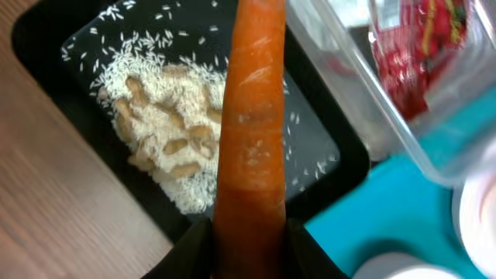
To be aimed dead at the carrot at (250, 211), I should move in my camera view up.
